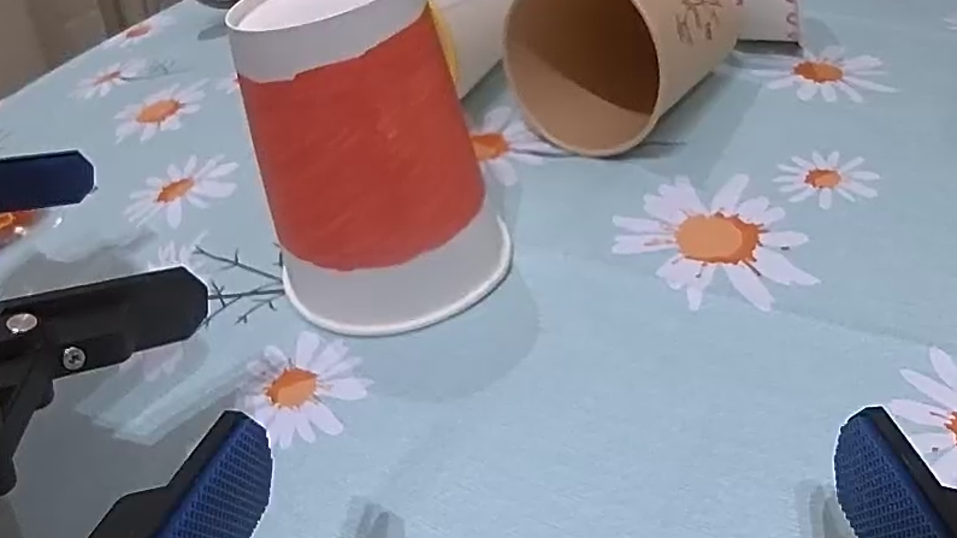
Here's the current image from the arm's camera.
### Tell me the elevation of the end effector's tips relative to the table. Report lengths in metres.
0.038

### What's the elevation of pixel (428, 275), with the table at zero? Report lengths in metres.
0.015

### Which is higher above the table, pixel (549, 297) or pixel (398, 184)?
pixel (398, 184)

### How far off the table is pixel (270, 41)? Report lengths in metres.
0.087

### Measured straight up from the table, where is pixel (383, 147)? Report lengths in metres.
0.055

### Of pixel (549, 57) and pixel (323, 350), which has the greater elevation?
pixel (549, 57)

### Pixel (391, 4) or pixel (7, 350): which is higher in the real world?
pixel (391, 4)

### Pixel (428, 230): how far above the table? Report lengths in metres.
0.028

